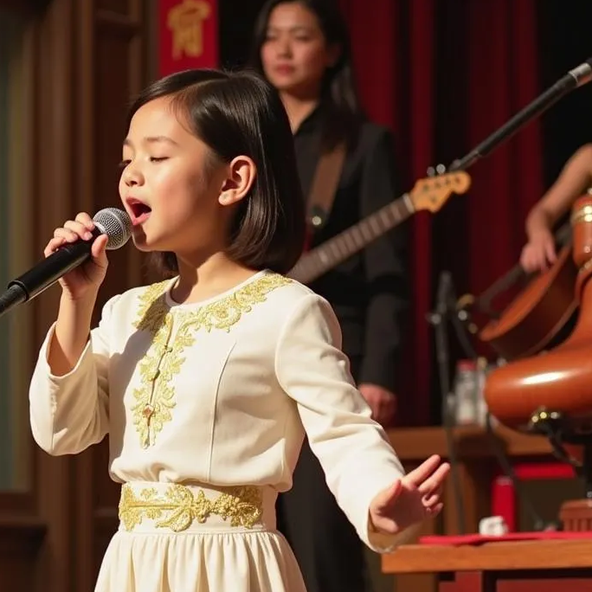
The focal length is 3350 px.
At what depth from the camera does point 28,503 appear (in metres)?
8.85

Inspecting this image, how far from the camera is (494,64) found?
992cm

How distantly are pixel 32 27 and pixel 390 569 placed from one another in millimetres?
4769

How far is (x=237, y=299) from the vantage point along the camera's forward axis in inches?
136

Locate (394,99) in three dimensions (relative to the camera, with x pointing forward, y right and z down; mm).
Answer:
(9716, 285, -571)

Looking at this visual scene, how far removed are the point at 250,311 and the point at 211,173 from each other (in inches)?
7.2

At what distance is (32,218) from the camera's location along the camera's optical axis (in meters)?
9.01

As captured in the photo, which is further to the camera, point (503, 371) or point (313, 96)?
point (313, 96)

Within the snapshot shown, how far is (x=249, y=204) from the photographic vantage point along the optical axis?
3.56 m

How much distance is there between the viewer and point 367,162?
18.7 ft

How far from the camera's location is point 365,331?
18.3 ft

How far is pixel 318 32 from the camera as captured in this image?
5897 millimetres

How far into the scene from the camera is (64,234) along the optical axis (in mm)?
3383

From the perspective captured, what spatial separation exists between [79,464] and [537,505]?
50.9 inches

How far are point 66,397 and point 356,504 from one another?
18.4 inches

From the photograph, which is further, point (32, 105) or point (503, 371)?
point (32, 105)

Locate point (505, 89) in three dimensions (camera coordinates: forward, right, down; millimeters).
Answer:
(9837, 616, -606)

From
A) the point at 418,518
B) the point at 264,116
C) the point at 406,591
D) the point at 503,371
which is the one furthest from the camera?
the point at 406,591

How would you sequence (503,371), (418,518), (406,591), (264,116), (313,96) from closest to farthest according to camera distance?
(418,518)
(264,116)
(503,371)
(313,96)
(406,591)

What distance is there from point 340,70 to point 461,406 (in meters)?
2.92

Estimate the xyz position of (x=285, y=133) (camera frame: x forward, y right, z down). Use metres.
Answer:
(3.64, -0.01, -0.18)

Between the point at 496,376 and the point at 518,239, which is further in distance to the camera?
the point at 518,239

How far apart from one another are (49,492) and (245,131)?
5.35 m
